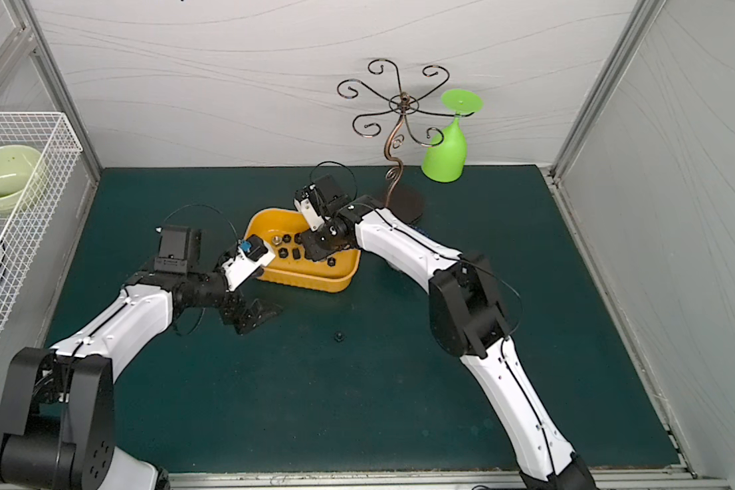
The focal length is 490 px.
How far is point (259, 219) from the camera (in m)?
1.06
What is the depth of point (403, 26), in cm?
96.0
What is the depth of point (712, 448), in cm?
82.1
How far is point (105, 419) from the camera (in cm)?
46.5
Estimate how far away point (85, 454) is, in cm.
43.8
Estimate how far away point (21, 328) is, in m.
0.94
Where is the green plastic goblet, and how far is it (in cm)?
(446, 161), 95.6 cm
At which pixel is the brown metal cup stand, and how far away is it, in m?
(405, 106), 0.903 m
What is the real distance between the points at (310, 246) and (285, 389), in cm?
27.1
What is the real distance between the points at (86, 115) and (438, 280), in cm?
90.5
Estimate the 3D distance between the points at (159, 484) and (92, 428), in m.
0.29
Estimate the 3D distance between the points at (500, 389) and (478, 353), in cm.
5.8
